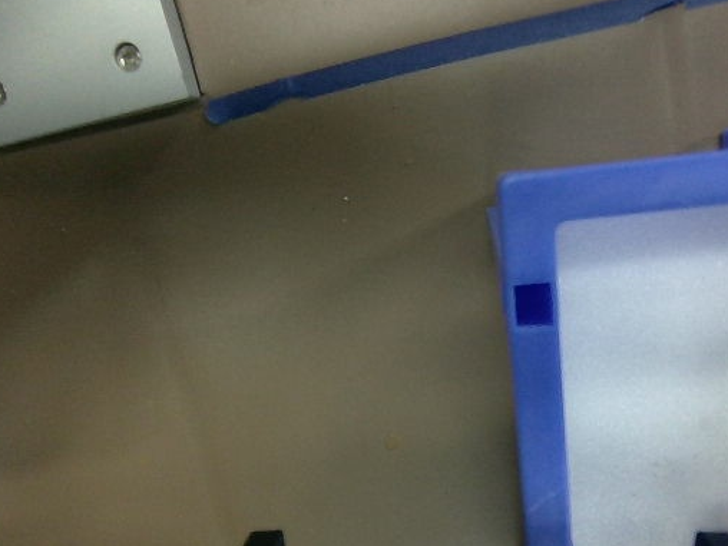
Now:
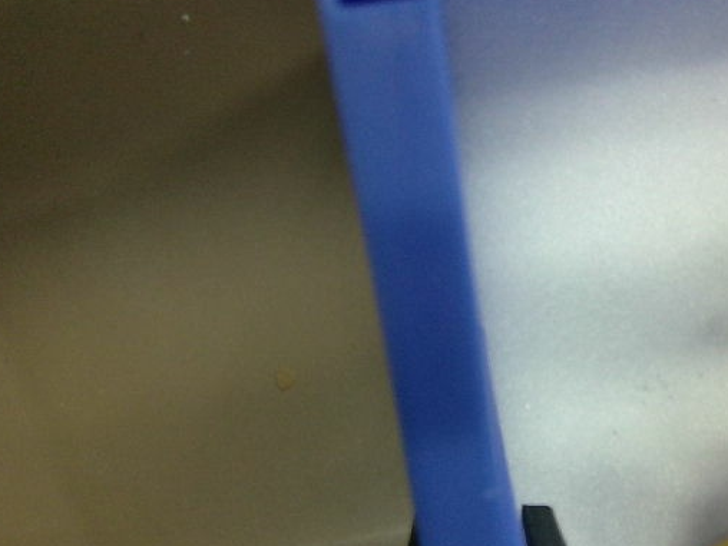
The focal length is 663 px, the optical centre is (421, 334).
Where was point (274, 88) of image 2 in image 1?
[402, 246]
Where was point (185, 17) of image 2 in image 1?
[346, 198]
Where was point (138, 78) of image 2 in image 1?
[308, 235]
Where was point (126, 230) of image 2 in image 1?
[289, 335]
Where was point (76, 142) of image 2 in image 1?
[260, 275]
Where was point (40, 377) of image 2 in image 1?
[213, 435]
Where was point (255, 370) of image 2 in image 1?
[371, 436]
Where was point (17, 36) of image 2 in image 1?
[228, 205]
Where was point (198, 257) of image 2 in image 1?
[338, 355]
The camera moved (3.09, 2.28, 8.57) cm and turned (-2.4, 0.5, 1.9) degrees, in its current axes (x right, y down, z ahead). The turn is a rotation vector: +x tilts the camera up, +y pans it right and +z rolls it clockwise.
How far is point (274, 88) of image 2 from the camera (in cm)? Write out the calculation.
Match in image 1: (402, 246)
Lens distortion: small
With the camera's turn undone = (402, 246) rotated by (2.4, -0.5, -1.9) degrees = (393, 218)
Parallax in y = 218 - 88 = 130 px
Pixels from centre = 218 - 334 = -116 px
Depth = (focal length * move down - pixels from centre * move ahead) / parallax = (663 * 2.28 - (-116) * 8.57) / 130 = (1511.64 - (-994.12)) / 130 = 2505.76 / 130 = 19.3 cm
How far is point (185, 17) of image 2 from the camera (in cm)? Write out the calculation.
Match in image 1: (346, 198)
Lens distortion: small
With the camera's turn undone = (346, 198) rotated by (2.4, -0.5, -1.9) degrees = (334, 171)
Parallax in y = 171 - 17 = 154 px
Pixels from centre = 171 - 334 = -163 px
Depth = (focal length * move down - pixels from centre * move ahead) / parallax = (663 * 2.28 - (-163) * 8.57) / 154 = (1511.64 - (-1396.91)) / 154 = 2908.55 / 154 = 18.9 cm
